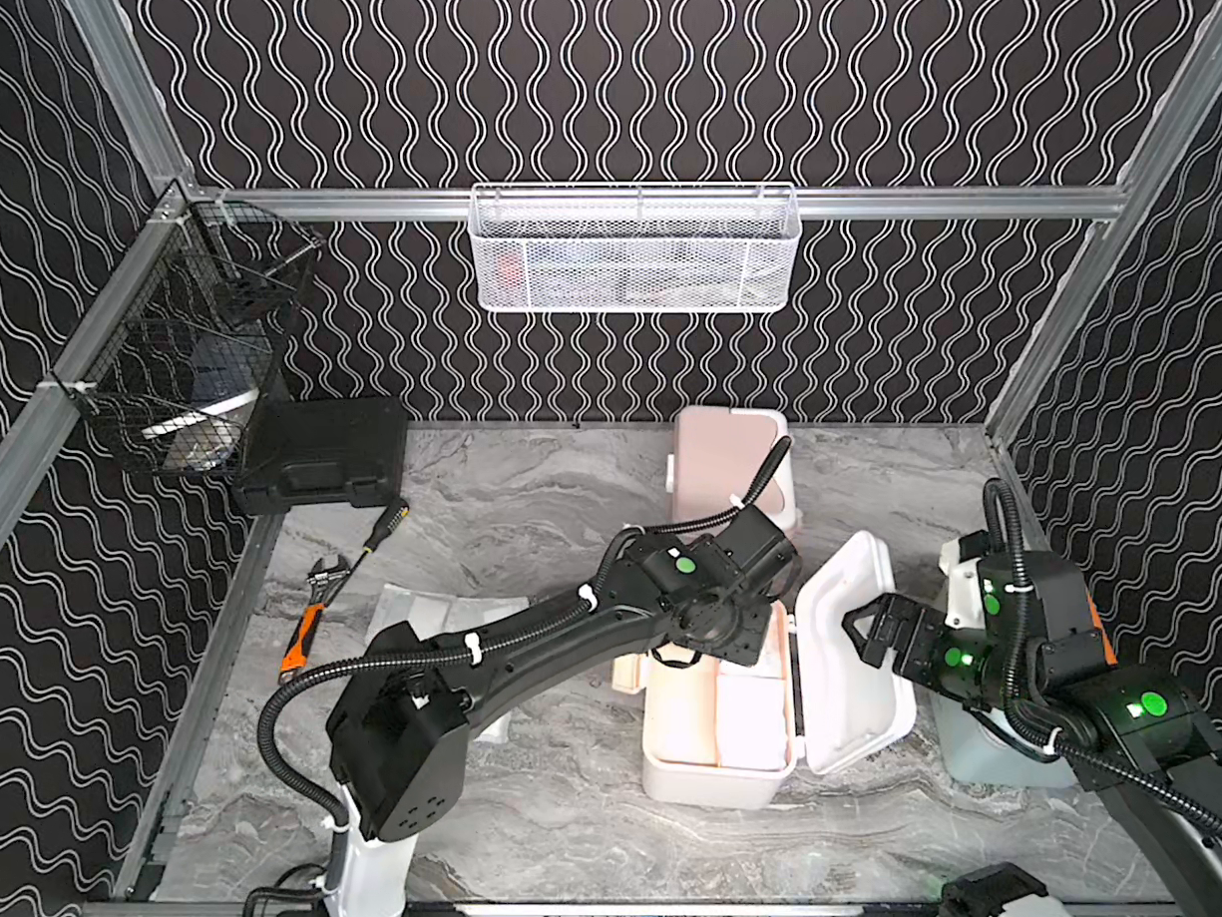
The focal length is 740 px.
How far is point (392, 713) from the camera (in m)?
0.515
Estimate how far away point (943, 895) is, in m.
0.705
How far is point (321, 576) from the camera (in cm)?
103.4
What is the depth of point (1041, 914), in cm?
63.0
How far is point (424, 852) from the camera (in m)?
0.824
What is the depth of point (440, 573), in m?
1.063
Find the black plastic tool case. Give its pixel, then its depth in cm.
(311, 455), 112.5 cm
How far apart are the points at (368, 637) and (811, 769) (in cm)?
58.5
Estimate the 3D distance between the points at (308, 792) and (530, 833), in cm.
39.7
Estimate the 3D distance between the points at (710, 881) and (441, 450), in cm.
73.8
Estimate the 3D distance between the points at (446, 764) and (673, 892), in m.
0.448
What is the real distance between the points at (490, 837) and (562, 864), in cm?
8.6
